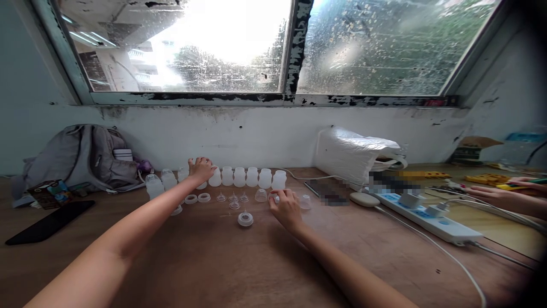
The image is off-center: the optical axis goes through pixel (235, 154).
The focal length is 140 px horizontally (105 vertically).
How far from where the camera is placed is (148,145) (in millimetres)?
669

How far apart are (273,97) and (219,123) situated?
303 mm

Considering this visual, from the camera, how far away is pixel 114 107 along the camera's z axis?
0.58 metres

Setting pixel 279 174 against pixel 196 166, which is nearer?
pixel 196 166

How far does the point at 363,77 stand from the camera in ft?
2.20

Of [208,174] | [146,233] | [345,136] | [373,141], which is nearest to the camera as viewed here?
[146,233]

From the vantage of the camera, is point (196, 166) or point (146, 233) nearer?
point (146, 233)

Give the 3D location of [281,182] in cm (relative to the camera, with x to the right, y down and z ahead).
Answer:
(17.5, 14.2, 51.8)

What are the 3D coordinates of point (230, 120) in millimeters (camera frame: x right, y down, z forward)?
(-27, -212, 629)

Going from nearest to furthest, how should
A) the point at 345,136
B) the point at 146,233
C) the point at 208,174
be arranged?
the point at 146,233, the point at 208,174, the point at 345,136

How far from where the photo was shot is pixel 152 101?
0.61m

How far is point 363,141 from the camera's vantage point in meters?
0.50

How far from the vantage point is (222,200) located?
484mm

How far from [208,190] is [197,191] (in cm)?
4.2

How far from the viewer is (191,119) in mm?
615

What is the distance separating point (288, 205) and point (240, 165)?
446mm

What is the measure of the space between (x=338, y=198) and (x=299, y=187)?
13.2cm

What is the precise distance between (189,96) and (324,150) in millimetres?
709

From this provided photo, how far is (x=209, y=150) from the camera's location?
70.0 centimetres

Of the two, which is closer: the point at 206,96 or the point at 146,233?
the point at 146,233

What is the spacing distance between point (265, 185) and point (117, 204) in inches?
21.74

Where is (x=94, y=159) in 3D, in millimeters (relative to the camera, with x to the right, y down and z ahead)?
(-586, 25, 560)

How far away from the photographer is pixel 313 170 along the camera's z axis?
732 mm
